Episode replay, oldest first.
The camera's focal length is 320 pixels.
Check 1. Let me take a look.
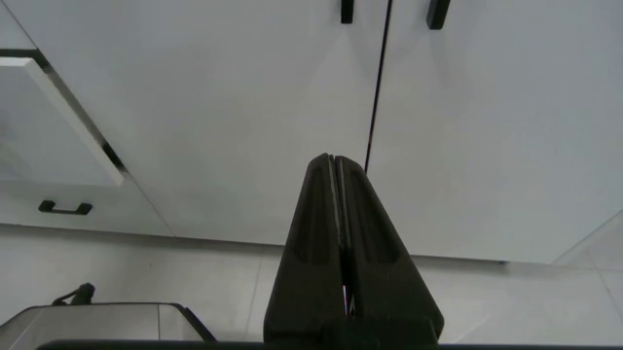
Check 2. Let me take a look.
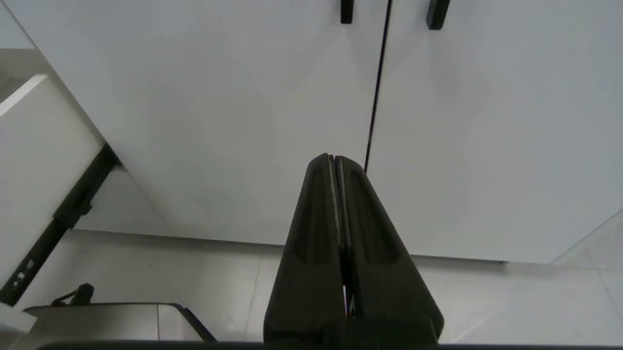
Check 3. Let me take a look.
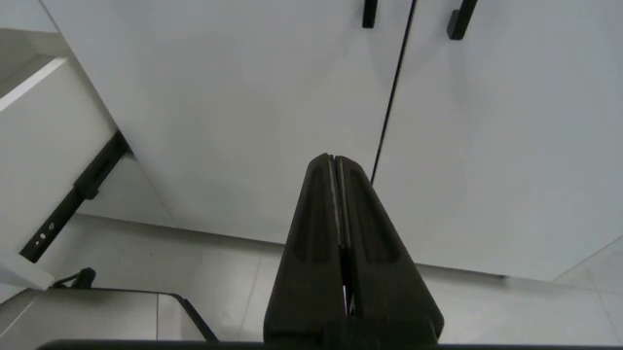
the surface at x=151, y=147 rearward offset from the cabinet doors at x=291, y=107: 0.090 metres.
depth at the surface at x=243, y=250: 0.762 metres.
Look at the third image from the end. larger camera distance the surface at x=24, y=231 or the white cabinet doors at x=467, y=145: The surface at x=24, y=231.
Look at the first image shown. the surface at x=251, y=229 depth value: 0.663 metres.
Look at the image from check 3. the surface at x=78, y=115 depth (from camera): 0.435 metres.
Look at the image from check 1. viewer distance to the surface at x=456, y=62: 0.349 metres.
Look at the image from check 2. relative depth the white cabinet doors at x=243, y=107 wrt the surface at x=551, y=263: -0.299 metres.
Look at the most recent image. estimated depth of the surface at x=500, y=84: 0.356 metres.
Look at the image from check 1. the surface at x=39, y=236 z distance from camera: 0.800 metres.
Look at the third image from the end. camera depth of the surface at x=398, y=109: 0.405 metres.
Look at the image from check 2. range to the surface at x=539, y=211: 0.563 metres.
